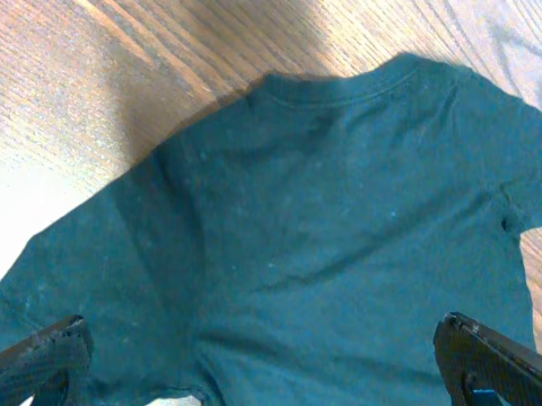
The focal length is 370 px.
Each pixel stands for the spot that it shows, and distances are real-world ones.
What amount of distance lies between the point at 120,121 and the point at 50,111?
4.2 cm

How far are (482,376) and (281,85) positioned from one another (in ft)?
0.842

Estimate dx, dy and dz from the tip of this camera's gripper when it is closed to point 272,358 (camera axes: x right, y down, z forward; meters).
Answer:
(0.004, 0.093, 0.204)

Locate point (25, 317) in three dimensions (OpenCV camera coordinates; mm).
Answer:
(-155, 72, 226)

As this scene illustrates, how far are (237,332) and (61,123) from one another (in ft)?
0.635

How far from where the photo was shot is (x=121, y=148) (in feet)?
0.806

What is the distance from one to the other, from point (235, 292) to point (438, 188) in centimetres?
23.0

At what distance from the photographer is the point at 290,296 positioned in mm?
304

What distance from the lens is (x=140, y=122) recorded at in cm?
25.1

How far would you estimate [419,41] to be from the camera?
34.9 cm

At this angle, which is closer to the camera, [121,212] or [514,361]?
[514,361]

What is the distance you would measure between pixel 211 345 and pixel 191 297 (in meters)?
0.042

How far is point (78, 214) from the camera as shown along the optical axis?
0.775ft

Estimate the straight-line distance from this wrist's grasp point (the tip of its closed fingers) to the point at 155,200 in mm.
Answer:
184

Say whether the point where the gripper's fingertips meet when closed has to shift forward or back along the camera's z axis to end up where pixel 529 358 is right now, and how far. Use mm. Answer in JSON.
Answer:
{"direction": "back", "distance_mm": 27}

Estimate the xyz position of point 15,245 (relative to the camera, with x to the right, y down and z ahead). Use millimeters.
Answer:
(-158, 26, 222)

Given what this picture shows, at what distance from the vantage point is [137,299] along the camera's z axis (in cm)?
25.4

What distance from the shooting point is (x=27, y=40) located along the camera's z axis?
0.721 feet

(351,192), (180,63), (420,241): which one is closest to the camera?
(180,63)

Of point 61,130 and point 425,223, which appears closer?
point 61,130

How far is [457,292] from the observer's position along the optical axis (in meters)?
0.388

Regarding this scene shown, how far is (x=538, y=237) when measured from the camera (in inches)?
17.38

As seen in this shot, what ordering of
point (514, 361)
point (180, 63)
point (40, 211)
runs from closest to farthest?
point (514, 361)
point (40, 211)
point (180, 63)

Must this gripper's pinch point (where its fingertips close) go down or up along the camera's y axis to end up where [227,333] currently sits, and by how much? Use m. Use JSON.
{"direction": "down", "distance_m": 0.067}

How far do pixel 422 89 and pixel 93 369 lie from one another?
1.197 feet

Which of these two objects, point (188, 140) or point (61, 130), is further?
point (188, 140)

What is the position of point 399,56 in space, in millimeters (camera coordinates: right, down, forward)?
(119, -136, 342)
